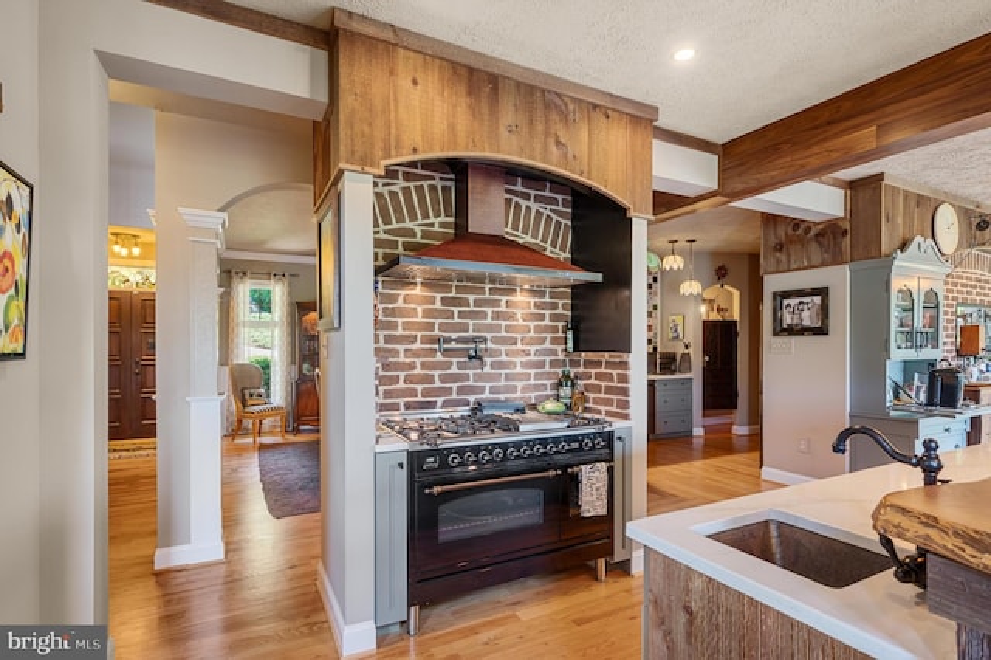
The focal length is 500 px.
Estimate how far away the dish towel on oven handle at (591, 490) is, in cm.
268.4
